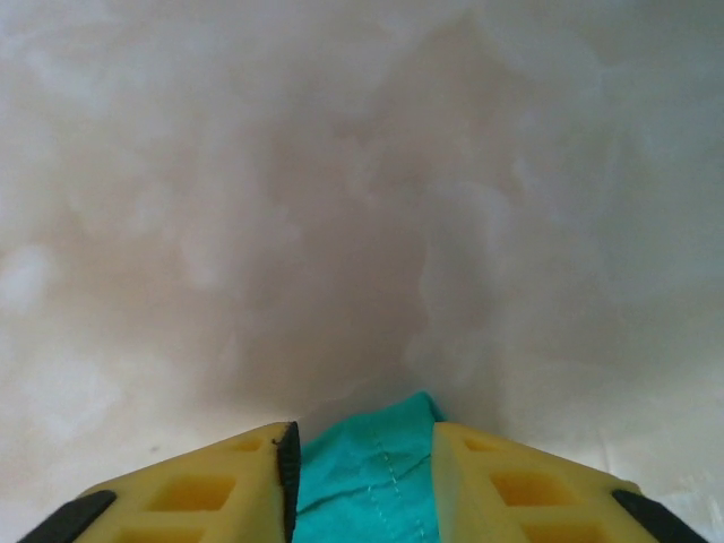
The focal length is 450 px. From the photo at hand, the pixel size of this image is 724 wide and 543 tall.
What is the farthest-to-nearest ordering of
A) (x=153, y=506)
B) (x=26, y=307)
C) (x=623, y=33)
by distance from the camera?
1. (x=26, y=307)
2. (x=623, y=33)
3. (x=153, y=506)

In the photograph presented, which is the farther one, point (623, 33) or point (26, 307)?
point (26, 307)

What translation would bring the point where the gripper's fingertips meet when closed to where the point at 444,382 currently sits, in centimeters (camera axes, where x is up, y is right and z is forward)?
(1.2, 1.7, 0.4)

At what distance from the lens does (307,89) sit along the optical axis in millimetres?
94

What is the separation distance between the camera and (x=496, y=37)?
89 mm

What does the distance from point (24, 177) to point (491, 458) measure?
0.387 ft

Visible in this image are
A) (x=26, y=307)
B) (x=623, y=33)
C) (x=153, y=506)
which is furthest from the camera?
(x=26, y=307)

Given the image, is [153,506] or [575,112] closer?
[153,506]

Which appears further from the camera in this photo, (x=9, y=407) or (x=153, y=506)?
(x=9, y=407)

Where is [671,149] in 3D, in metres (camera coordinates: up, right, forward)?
(0.025, 0.061, 0.087)

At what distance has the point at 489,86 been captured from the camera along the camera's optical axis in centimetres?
9.0

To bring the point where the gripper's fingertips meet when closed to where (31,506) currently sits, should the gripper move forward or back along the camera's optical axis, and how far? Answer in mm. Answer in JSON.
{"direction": "forward", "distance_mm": 20}

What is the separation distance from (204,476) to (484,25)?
98mm

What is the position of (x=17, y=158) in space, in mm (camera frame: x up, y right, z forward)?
(28, -81, 103)

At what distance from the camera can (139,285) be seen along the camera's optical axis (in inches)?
4.06

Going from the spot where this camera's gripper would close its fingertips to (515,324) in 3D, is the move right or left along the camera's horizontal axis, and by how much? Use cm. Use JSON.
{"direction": "right", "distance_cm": 3.2}

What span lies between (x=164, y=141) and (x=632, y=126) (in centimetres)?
9.9

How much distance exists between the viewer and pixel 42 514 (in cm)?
11.3

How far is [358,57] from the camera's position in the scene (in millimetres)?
92

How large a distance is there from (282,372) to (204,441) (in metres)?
0.027

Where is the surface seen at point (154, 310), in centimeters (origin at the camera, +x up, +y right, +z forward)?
(-0.8, -4.9, 10.3)

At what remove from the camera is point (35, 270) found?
10.6 cm

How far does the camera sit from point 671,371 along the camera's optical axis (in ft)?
0.302

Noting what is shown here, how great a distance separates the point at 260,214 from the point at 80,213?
0.044 m

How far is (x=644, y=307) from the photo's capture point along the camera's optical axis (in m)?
0.091

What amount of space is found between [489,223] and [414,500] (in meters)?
0.064

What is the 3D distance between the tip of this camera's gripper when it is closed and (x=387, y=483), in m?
0.014
